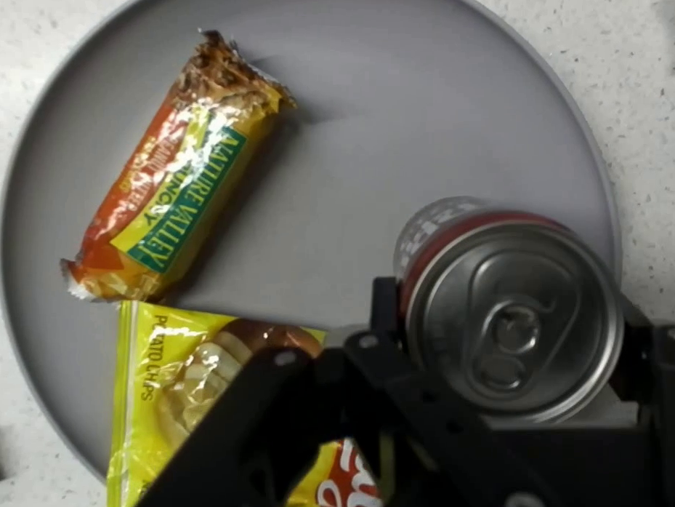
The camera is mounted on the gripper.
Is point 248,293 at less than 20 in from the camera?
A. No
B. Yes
B.
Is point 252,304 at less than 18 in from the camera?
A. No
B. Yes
B.
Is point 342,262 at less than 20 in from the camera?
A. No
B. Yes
B.
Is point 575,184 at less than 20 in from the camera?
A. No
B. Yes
B.
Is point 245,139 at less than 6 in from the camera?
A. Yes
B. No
B.
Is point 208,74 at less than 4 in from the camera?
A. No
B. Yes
A.
